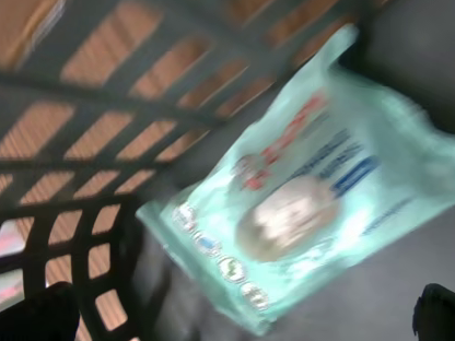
the green wipes pack at (340,172) left/right from fingers = Right by 3.4 cm
TCP approach distance the green wipes pack at (340,172) = 4.0 cm
the green wipes pack at (340,172) vert. offset from the gripper's centerline, wrist cam = Up by 2.0 cm
